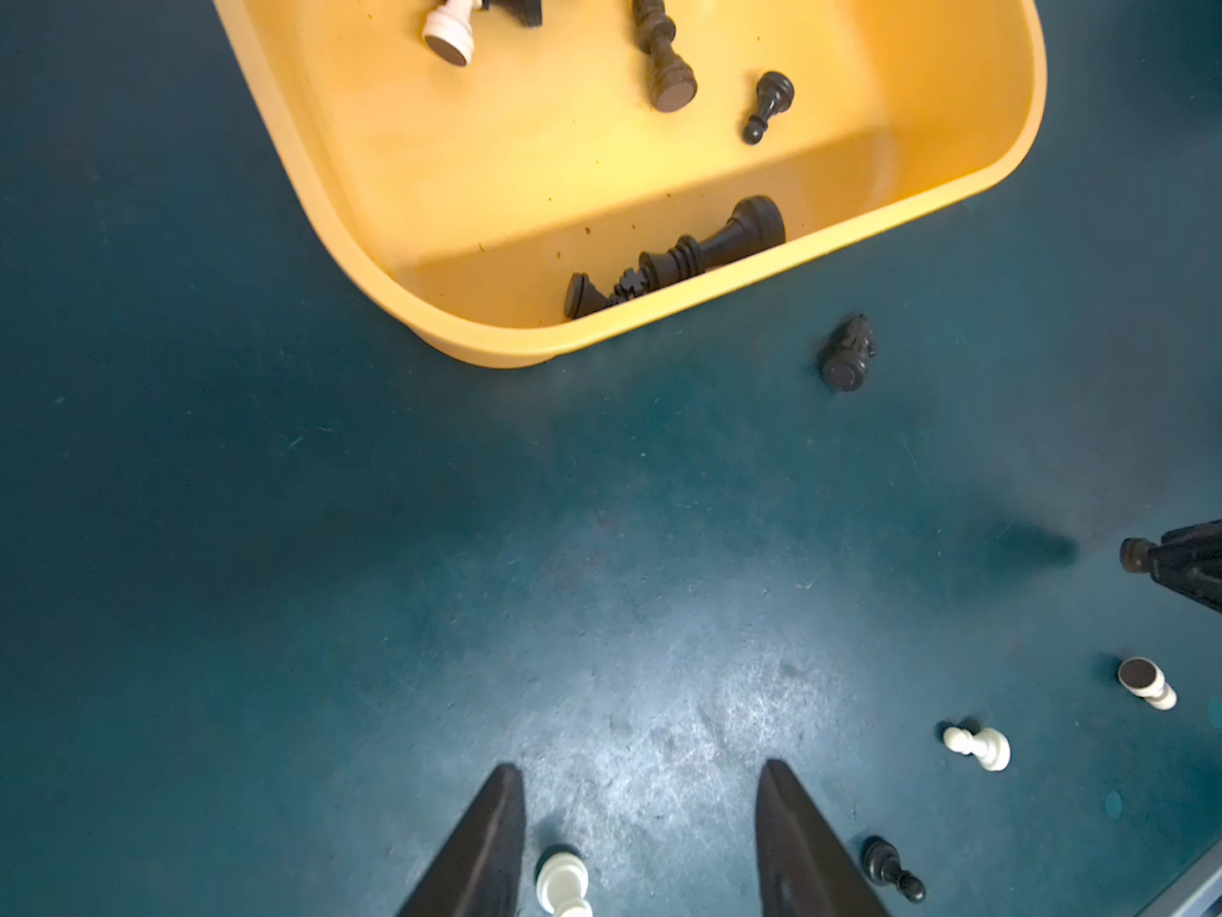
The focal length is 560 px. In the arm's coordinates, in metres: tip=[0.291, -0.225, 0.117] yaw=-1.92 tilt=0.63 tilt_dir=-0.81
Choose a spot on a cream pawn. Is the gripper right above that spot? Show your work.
Cream pawn: at (563, 897)
Spot straight below the gripper: (546, 673)
Gap right in the image ≈ 0.004 m
Gap up in the image ≈ -0.064 m
Image right, in the arm's axes = (cos(yaw), sin(yaw)) = (cos(-1.92), sin(-1.92)) = (-0.342, -0.940)
Image up, in the arm's axes = (-sin(yaw), cos(yaw)) = (0.940, -0.342)
Move = gap right × image right + gap up × image up = 0.004 × (-0.342, -0.940) + (-0.064) × (0.940, -0.342) = (-0.062, 0.018) m
Goal = tip + move = (0.291, -0.225) + (-0.062, 0.018) = (0.229, -0.207) m
Length of the move = √((-0.062)² + 0.018²) = 0.065 m
Lined up (within 0.02 m)? 0.065 ≥ 0.02, so no
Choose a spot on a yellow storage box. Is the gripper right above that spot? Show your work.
Yellow storage box: at (519, 156)
Spot straight below the gripper: (546, 673)
Gap right in the image ≈ -0.012 m
Gap up in the image ≈ 0.169 m
Image right, in the arm's axes = (cos(yaw), sin(yaw)) = (cos(-1.92), sin(-1.92)) = (-0.342, -0.940)
Image up, in the arm's axes = (-sin(yaw), cos(yaw)) = (0.940, -0.342)
Move = gap right × image right + gap up × image up = -0.012 × (-0.342, -0.940) + 0.169 × (0.940, -0.342) = (0.163, -0.047) m
Goal = tip + move = (0.291, -0.225) + (0.163, -0.047) = (0.454, -0.272) m
Length of the move = √(0.163² + (-0.047)²) = 0.170 m
Lined up (within 0.02 m)? 0.170 ≥ 0.02, so no
